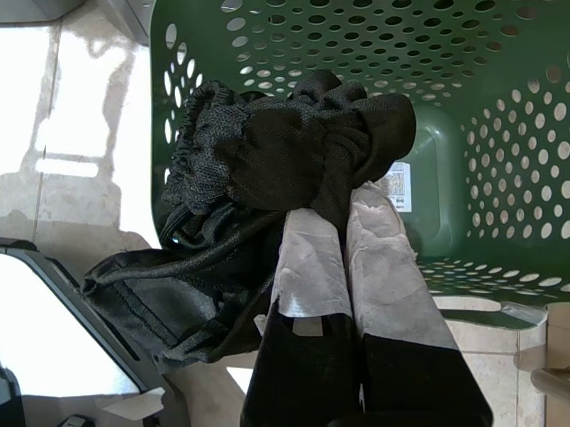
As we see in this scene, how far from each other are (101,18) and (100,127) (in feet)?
0.515

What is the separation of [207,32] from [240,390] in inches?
18.21

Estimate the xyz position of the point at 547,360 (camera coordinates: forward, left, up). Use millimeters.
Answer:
(645, -373, -209)

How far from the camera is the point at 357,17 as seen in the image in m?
0.438

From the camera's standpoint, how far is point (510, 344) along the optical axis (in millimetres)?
655

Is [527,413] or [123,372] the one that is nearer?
[123,372]

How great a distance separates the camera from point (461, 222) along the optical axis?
0.616 m

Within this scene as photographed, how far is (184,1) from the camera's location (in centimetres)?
36.4

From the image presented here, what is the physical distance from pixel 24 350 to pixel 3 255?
0.079 metres

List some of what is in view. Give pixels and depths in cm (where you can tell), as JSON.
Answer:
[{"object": "bunched black garment", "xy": [270, 146]}, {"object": "basket", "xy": [553, 131], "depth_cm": 45.2}]

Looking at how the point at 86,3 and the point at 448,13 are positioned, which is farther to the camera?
the point at 86,3

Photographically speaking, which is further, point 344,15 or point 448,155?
point 448,155

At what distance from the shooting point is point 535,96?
0.468m

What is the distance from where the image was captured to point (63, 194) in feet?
2.059

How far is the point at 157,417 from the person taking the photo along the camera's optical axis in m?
0.399

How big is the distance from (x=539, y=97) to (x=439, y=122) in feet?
0.570

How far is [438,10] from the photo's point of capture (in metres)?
0.418

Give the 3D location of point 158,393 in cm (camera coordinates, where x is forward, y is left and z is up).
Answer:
(40.1, 10.9, -15.4)
